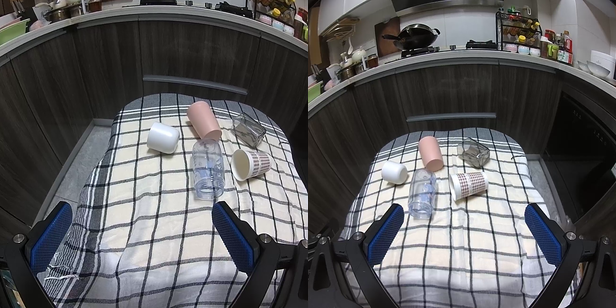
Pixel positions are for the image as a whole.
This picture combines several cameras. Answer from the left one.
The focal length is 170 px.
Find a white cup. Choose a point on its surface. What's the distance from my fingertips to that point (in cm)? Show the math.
Where the fingertips would meet: at (141, 198), depth ~ 13.1 cm
White cup: at (162, 138), depth ~ 37.4 cm
Ahead = object depth - fingertip depth = 37.4 - 13.1 = 24.3 cm
Right of the fingertips ~ 4.7 cm
Down from the fingertips ~ -7.1 cm
Total distance = sqrt(ahead**2 + right**2 + down**2) = sqrt(24.3**2 + 4.7**2 + (-7.1)**2) = 25.7 cm
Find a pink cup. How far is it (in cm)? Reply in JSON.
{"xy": [203, 124], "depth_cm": 40.7}
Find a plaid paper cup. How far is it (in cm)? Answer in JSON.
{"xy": [250, 164], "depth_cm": 30.2}
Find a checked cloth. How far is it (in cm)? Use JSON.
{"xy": [158, 243], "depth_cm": 27.4}
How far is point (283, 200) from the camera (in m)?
0.29
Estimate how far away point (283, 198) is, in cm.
29.4
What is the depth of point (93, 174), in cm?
38.3
